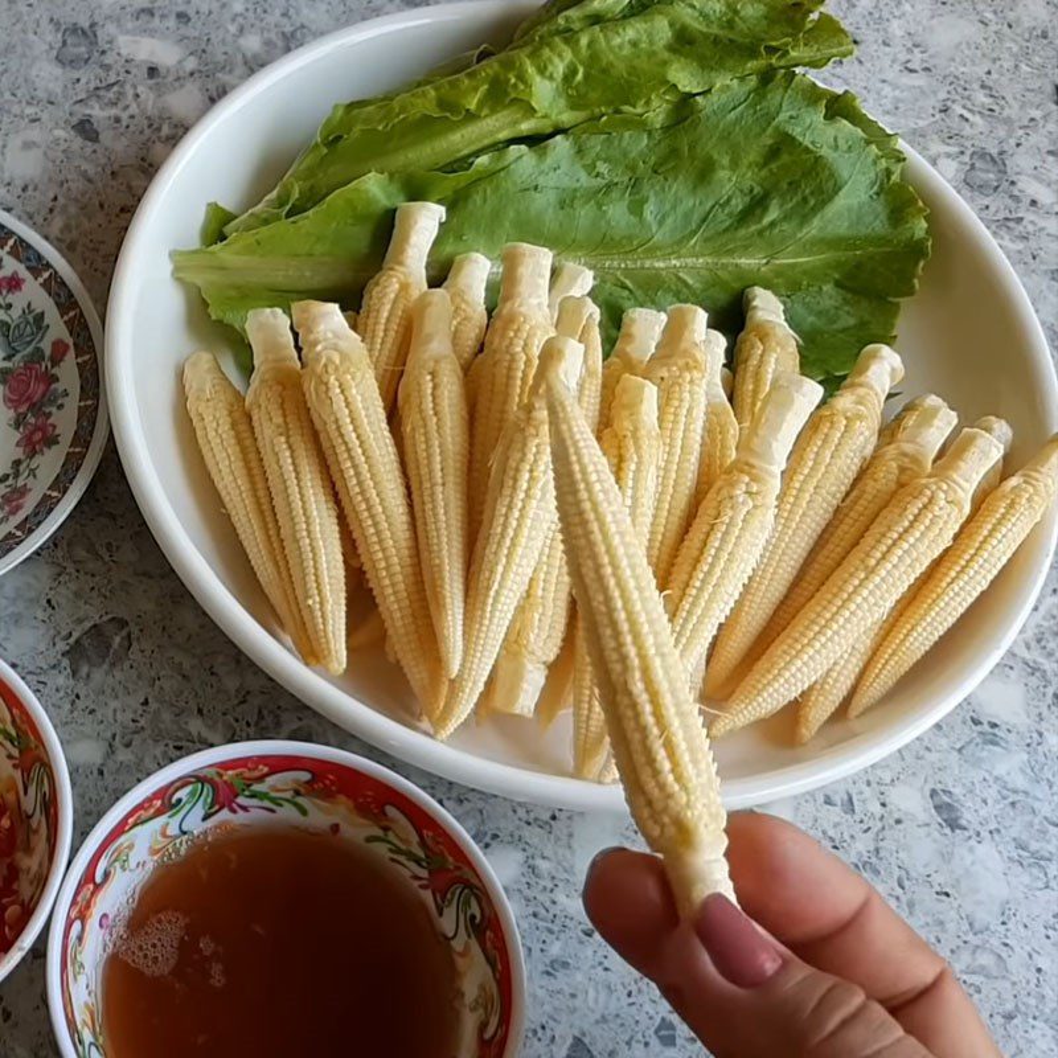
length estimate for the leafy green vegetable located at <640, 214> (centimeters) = 20.0
